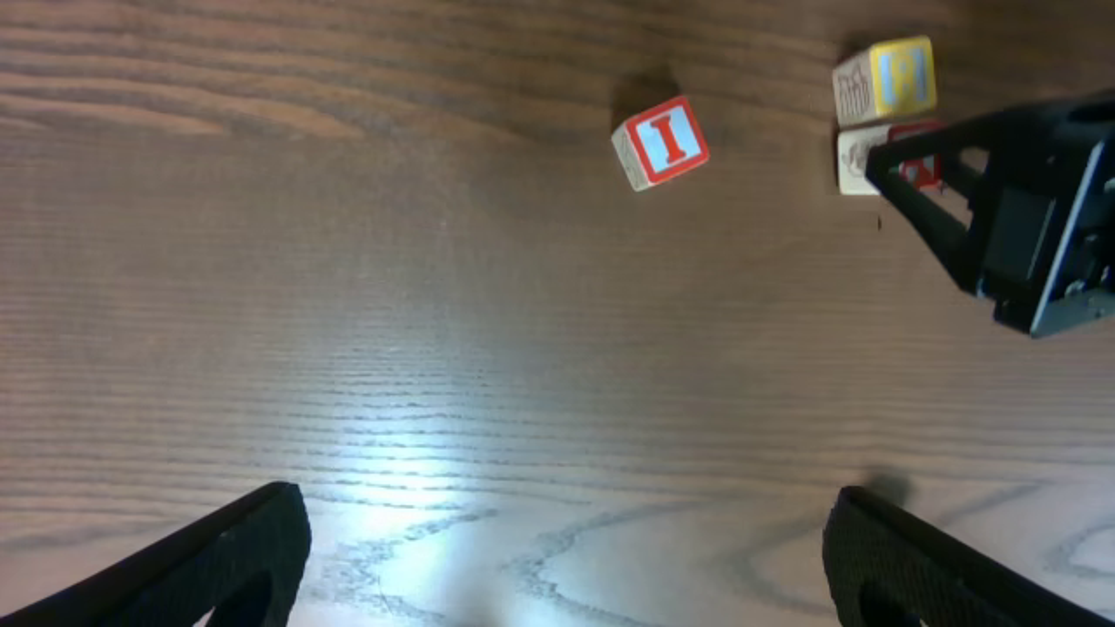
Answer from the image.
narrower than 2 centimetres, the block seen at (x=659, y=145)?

Nope

